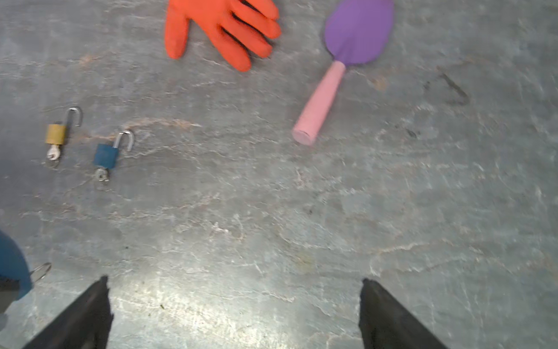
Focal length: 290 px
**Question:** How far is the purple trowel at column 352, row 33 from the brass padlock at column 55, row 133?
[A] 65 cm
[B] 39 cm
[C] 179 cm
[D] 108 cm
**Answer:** B

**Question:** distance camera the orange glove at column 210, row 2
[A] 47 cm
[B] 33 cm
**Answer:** B

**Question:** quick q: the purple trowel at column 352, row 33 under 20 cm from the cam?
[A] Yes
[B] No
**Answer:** B

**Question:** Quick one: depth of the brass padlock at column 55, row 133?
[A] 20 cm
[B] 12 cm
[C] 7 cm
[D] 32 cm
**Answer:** D

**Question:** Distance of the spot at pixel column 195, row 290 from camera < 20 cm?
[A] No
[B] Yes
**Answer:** A

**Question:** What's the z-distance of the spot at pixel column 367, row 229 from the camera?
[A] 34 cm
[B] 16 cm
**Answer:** A

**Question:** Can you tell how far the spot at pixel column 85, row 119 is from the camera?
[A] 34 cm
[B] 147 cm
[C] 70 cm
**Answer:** A

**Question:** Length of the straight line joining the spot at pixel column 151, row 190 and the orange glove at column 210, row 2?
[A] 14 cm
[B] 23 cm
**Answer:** B

